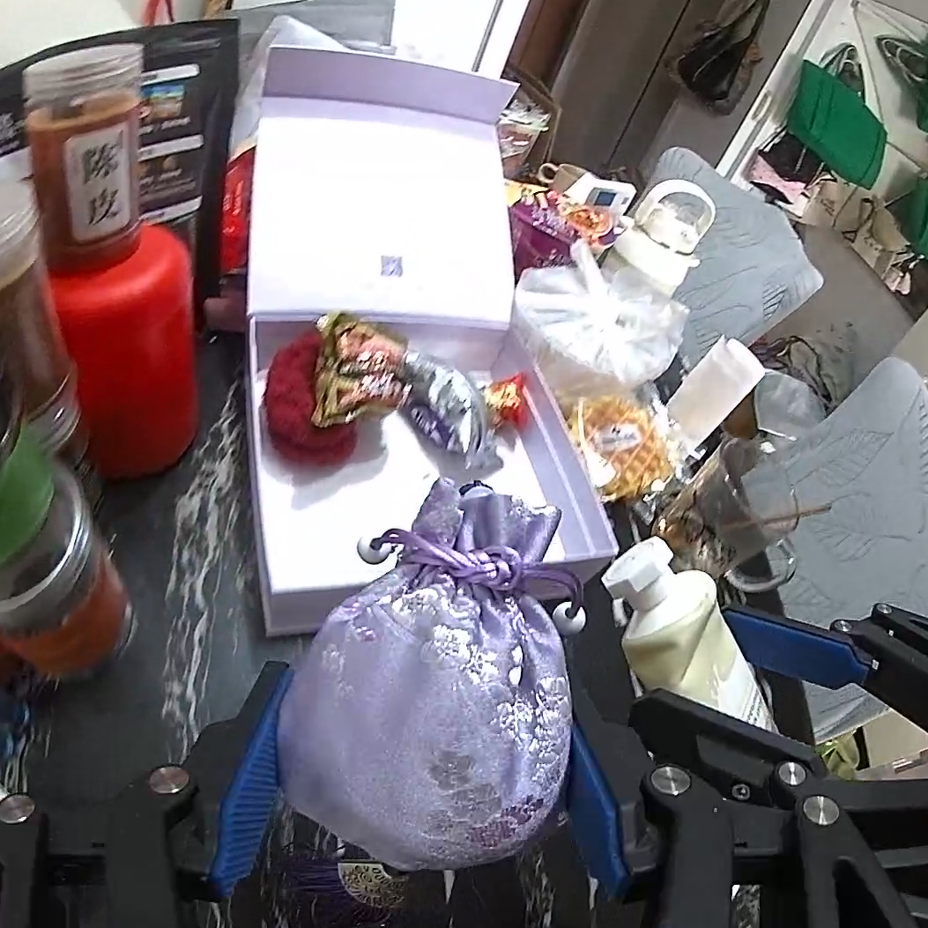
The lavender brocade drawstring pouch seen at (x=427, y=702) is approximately 2 inches in width.
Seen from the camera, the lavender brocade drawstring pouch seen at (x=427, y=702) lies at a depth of 3 inches.
